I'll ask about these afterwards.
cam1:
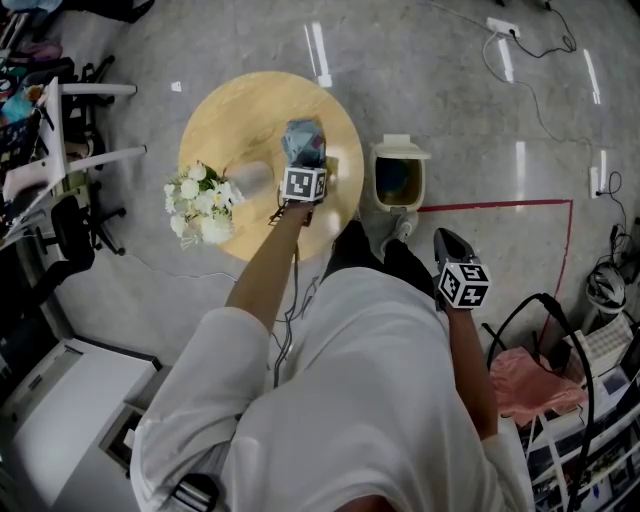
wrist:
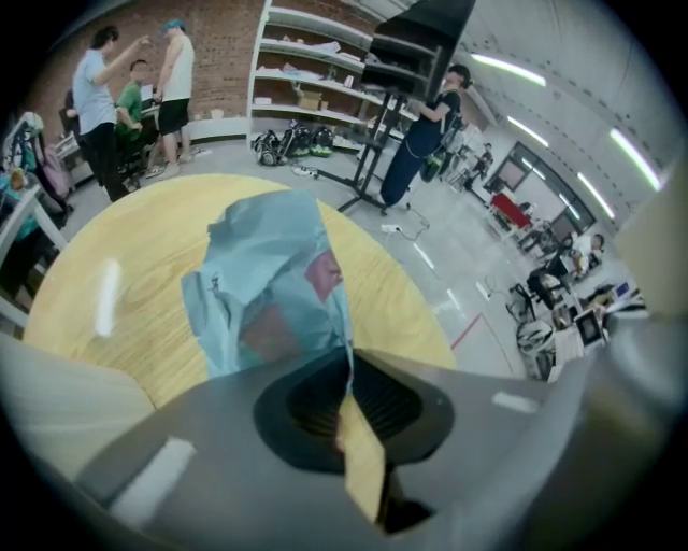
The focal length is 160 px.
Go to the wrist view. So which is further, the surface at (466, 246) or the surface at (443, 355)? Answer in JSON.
{"value": "surface at (466, 246)"}

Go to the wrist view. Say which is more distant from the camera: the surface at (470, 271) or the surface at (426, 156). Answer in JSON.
{"value": "surface at (470, 271)"}

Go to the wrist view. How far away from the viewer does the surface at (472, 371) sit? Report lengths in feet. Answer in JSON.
{"value_ft": 2.9}

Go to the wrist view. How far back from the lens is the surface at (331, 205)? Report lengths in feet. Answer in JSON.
{"value_ft": 4.8}

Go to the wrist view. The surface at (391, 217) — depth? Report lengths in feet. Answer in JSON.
{"value_ft": 5.3}

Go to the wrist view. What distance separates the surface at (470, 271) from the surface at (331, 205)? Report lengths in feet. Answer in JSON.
{"value_ft": 5.5}

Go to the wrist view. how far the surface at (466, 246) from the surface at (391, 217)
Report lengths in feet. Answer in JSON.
{"value_ft": 3.8}

